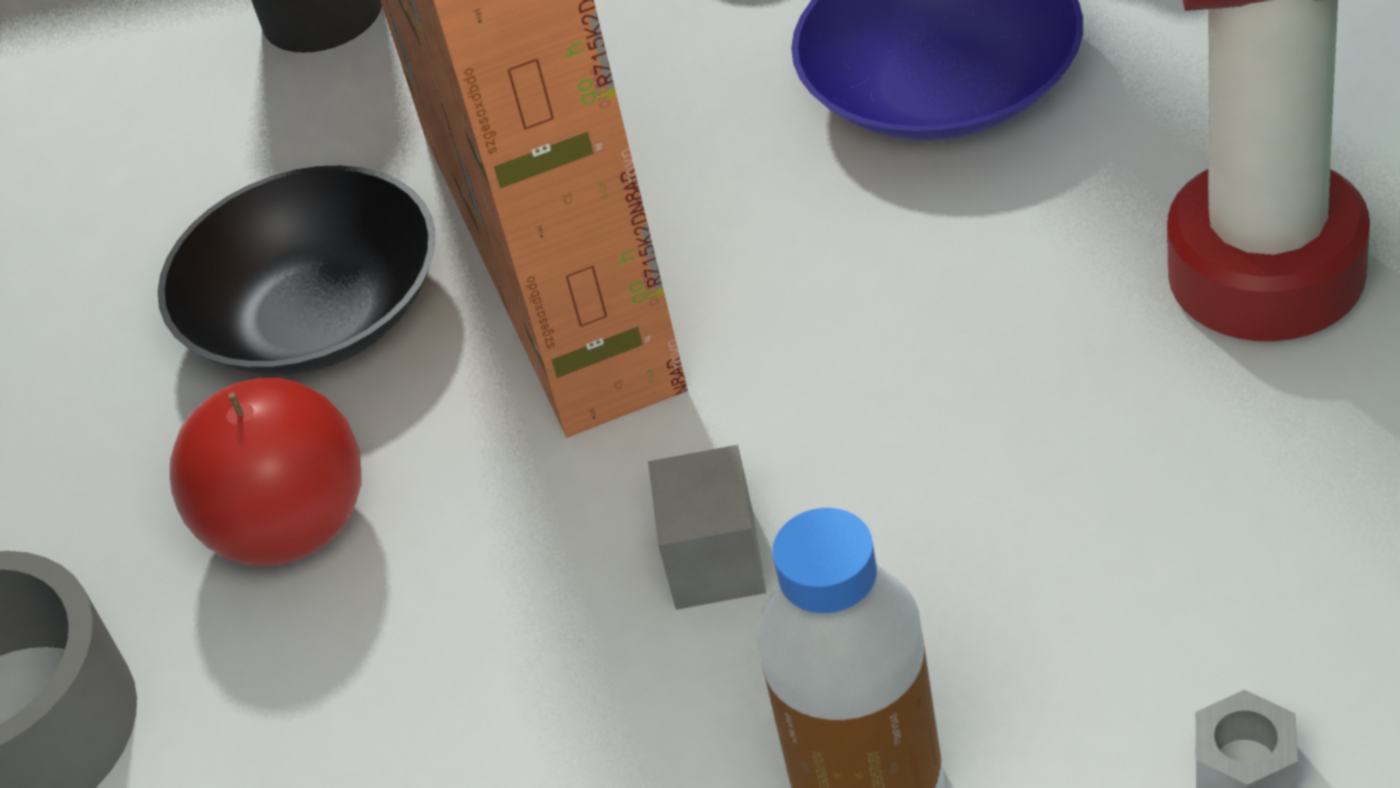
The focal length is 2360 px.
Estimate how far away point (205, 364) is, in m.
0.988
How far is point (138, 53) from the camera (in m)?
1.144
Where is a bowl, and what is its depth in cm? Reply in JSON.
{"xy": [934, 60], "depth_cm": 103.9}
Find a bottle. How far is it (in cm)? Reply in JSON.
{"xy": [846, 662], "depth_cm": 70.9}
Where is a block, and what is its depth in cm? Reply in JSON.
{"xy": [706, 527], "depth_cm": 83.5}
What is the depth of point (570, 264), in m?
0.866
